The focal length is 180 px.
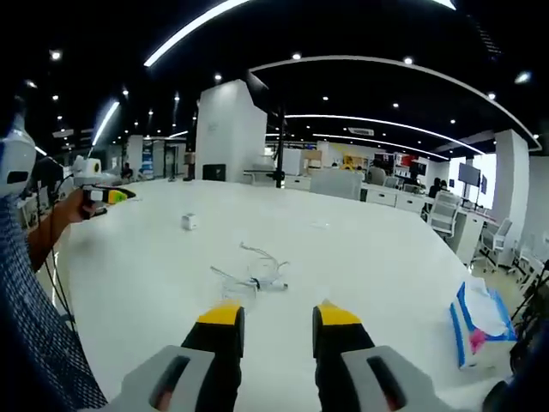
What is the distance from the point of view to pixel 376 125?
443.2 cm

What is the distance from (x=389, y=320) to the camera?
17.7cm

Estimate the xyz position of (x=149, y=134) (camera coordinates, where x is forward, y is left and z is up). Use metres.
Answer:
(4.737, 4.551, 2.957)

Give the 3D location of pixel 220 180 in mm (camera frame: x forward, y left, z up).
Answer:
(2977, 984, 637)

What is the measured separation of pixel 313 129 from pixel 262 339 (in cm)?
586.6

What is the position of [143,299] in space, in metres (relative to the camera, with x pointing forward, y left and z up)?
(0.179, 0.184, -0.112)

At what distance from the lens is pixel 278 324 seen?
7.24 inches

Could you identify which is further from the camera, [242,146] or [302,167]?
[242,146]

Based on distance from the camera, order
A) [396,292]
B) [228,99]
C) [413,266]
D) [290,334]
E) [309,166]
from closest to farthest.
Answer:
[290,334], [396,292], [413,266], [228,99], [309,166]

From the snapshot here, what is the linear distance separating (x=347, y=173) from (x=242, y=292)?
5.064 feet

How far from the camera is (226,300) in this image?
0.21 m

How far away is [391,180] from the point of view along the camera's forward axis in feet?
9.95

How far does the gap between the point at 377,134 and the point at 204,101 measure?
500.1 cm

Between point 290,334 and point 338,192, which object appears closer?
point 290,334

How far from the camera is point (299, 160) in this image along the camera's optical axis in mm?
2575

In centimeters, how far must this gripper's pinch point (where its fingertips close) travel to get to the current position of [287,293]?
12.3

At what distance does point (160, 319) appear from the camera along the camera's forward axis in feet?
0.51

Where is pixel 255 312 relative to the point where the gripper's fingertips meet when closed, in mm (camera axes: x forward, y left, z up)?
(72, 39, -61)

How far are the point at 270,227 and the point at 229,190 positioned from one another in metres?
0.66

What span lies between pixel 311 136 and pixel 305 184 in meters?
3.39

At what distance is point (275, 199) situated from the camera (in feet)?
2.87

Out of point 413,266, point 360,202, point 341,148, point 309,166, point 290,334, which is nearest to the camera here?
point 290,334

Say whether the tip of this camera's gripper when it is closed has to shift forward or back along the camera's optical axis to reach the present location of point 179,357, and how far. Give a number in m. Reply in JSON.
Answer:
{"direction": "back", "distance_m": 0.081}

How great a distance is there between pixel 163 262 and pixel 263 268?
185mm

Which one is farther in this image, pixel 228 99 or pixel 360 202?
pixel 228 99

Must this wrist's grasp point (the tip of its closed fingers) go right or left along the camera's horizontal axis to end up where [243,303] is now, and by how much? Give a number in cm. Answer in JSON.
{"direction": "left", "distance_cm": 5.6}

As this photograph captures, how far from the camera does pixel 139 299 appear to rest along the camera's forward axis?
176 mm
